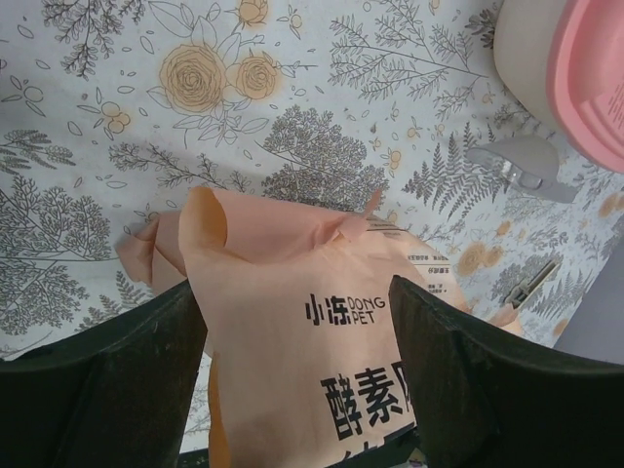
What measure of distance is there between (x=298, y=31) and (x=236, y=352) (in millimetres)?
212

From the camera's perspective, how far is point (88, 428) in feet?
0.221

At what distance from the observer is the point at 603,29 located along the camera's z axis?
24.2 centimetres

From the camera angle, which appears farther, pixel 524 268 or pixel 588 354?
pixel 588 354

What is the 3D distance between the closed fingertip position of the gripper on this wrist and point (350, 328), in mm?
43

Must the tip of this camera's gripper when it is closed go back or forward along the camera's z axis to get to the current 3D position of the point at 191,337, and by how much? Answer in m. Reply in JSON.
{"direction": "back", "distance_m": 0.024}

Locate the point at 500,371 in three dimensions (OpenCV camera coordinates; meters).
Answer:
(0.035, 0.024, 0.067)

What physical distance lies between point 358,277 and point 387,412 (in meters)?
0.068

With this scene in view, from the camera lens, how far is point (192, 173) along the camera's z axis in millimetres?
257

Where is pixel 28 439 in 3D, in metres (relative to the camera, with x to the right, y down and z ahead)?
(-0.042, 0.030, 0.057)

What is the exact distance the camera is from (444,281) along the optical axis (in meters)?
0.289

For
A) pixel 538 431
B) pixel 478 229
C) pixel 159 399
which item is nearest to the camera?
pixel 538 431

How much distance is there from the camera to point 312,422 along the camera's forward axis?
133 mm

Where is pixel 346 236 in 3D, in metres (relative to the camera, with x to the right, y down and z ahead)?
(0.024, -0.001, 0.215)

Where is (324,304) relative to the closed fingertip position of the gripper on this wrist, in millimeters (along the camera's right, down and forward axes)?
(10, 12, 24)

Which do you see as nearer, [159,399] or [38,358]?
[38,358]

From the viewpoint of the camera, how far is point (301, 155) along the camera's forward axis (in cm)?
28.9

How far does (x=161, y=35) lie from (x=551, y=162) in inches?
13.31

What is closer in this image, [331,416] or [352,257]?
[331,416]

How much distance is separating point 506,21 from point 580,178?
0.293 m

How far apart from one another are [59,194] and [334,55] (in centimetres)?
20.0

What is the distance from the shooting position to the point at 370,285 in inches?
8.20

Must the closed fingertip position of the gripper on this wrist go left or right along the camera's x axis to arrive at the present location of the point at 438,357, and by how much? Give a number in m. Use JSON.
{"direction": "right", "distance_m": 0.036}

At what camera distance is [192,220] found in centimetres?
13.9

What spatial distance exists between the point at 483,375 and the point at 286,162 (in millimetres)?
233

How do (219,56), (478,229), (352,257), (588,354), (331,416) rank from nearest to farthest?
(331,416), (352,257), (219,56), (478,229), (588,354)

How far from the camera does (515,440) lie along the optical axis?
6.5 cm
